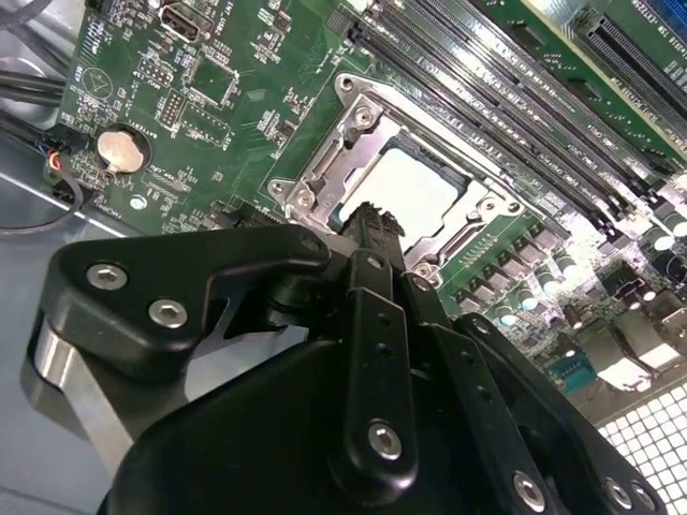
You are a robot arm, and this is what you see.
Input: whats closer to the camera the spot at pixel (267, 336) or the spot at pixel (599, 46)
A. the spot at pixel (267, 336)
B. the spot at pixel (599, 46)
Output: A.
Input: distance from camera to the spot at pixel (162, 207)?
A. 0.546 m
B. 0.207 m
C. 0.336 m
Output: B.
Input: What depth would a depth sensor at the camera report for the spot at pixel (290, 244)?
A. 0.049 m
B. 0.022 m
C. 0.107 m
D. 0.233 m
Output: C.
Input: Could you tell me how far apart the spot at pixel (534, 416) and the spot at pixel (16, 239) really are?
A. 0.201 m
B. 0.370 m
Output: A.
